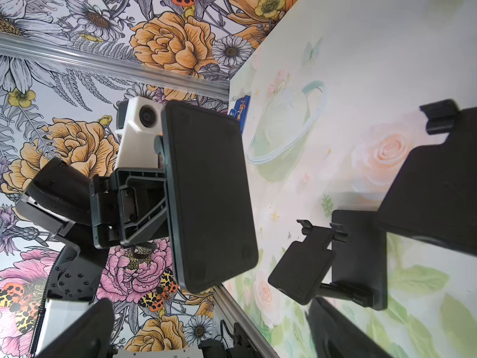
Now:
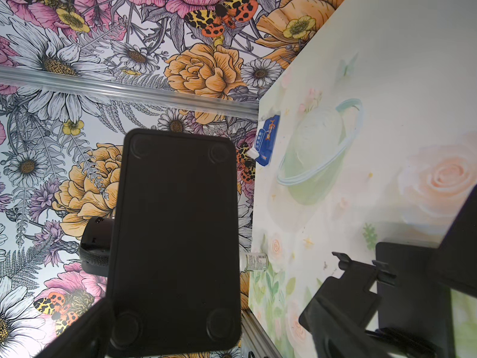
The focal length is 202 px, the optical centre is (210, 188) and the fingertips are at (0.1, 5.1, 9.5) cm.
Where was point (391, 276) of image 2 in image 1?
[344, 235]
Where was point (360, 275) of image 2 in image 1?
[319, 237]
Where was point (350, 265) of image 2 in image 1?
[311, 230]
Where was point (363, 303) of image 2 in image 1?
[321, 259]
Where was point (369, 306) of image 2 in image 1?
[326, 261]
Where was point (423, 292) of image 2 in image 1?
[366, 248]
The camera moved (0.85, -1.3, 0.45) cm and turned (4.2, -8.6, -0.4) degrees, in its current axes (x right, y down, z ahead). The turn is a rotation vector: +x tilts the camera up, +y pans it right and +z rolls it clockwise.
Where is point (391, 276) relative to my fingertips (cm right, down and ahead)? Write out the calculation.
Same point in image 1: (344, 235)
Lens distortion: small, but non-square pixels can throw off triangulation
Estimated depth ≈ 20.1 cm
Right of the camera ≈ 18.1 cm
Down from the camera ≈ 8.1 cm
From the fingertips = (right, down, depth) - fingertips = (18.1, 8.1, 20.1) - (0.1, 5.1, 9.5) = (18.0, 3.0, 10.6) cm
Between the fingers? no
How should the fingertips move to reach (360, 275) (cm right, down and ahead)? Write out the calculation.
Same point in image 1: (319, 237)
Lens distortion: small, but non-square pixels can throw off triangulation
Estimated depth ≈ 22.4 cm
Right of the camera ≈ 16.7 cm
Down from the camera ≈ 9.0 cm
From the fingertips = (right, down, depth) - fingertips = (16.7, 9.0, 22.4) - (0.1, 5.1, 9.5) = (16.6, 3.9, 12.9) cm
Between the fingers? no
